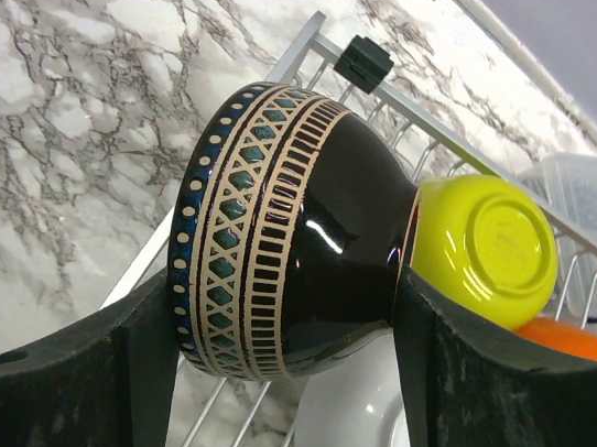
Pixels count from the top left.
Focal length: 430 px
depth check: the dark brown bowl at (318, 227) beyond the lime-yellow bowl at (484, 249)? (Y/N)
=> N
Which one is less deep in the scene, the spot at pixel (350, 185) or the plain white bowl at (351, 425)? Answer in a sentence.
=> From the camera's viewpoint, the closer of the spot at pixel (350, 185) and the plain white bowl at (351, 425) is the spot at pixel (350, 185).
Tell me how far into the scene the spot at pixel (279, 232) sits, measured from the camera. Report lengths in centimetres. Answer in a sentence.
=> In camera coordinates, the spot at pixel (279, 232) has a depth of 11.5 centimetres.
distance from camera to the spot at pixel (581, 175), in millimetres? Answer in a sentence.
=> Relative to the camera, the spot at pixel (581, 175) sits at a depth of 354 millimetres.
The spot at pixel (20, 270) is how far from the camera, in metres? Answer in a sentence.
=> The camera is separated from the spot at pixel (20, 270) by 0.253 metres.
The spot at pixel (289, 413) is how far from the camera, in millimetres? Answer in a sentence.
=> Along the camera's viewing axis, the spot at pixel (289, 413) is 279 millimetres out.
